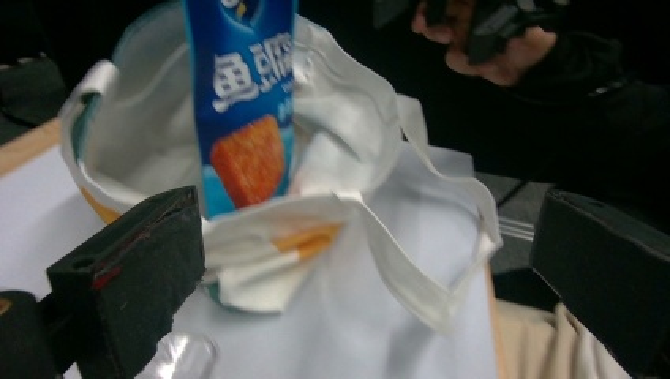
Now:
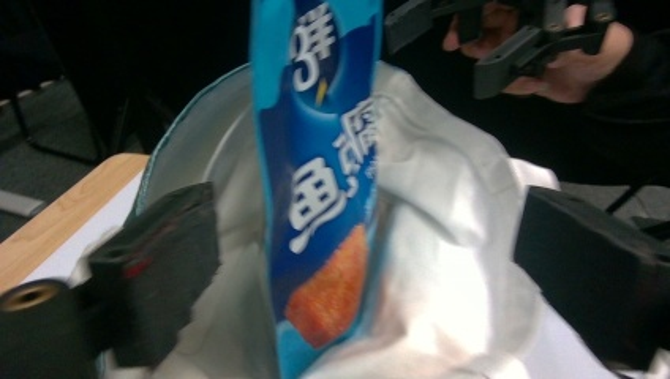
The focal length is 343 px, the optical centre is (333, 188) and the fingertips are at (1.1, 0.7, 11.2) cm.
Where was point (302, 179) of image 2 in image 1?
[224, 65]
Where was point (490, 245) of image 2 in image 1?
[381, 162]
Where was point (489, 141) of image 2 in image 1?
[385, 84]
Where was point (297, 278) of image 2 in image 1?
[218, 132]
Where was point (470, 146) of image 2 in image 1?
[373, 89]
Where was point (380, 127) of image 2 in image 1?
[308, 73]
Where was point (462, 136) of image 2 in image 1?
[368, 82]
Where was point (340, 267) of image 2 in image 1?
[254, 140]
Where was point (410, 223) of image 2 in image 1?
[324, 143]
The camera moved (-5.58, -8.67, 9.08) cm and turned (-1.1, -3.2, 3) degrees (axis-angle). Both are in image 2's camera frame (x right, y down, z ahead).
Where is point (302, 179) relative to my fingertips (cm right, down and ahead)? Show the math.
In image 1: (224, 65)
Lens distortion: small
Corrected for the turn = (224, 65) rotated by (1.1, 3.2, -3) degrees = (238, 65)
Disparity in y = 65 − 179 = -114 px
Pixels from centre = 65 − 188 = -123 px
Depth = (focal length × move down − pixels from centre × move ahead) ÷ disparity = (343 × (-8.67) − (-123) × 9.08) ÷ (-114) = (-2973.81 − (-1116.84)) ÷ (-114) = -1856.97 ÷ (-114) = 16.3 cm
Right of the camera = (x − centre x) × depth ÷ focal length = (302 − 333) × 16.3 ÷ 343 = -1.5 cm
Down from the camera = (y − centre y) × depth ÷ focal length = (179 − 188) × 16.3 ÷ 343 = -0.4 cm
Offset = (right, down, depth) − fingertips = (-1.5, -0.4, 16.3) − (1.1, 0.7, 11.2) = (-2.6, -1.1, 5.1) cm
Would closing now pinch that exact spot? no
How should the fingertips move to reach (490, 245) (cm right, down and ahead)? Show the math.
In image 1: (381, 162)
Lens distortion: small
Corrected for the turn = (381, 162) rotated by (1.1, 3.2, -3) degrees = (399, 152)
Disparity in y = 152 − 245 = -93 px
Pixels from centre = 152 − 188 = -36 px
Depth = (focal length × move down − pixels from centre × move ahead) ÷ disparity = (343 × (-8.67) − (-36) × 9.08) ÷ (-93) = (-2973.81 − (-326.88)) ÷ (-93) = -2646.93 ÷ (-93) = 28.5 cm
Right of the camera = (x − centre x) × depth ÷ focal length = (490 − 333) × 28.5 ÷ 343 = 13.0 cm
Down from the camera = (y − centre y) × depth ÷ focal length = (245 − 188) × 28.5 ÷ 343 = 4.7 cm
Offset = (right, down, depth) − fingertips = (13.0, 4.7, 28.5) − (1.1, 0.7, 11.2) = (11.9, 4.0, 17.3) cm
Would closing now pinch that exact spot? no
